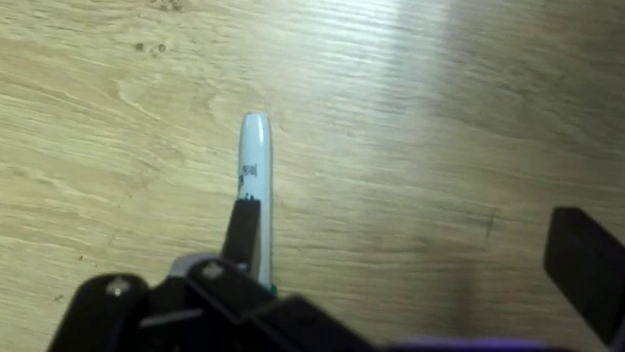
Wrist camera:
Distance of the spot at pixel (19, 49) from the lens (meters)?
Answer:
Roughly 0.281 meters from the viewpoint.
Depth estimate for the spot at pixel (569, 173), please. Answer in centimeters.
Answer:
It's about 27.2 centimeters away.
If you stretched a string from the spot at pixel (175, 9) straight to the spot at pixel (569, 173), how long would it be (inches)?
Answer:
8.5 inches or so.
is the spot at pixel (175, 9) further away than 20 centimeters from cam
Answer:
Yep
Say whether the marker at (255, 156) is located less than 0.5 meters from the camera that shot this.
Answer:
Yep
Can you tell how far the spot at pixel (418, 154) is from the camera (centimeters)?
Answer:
Depth: 27.5 centimeters.
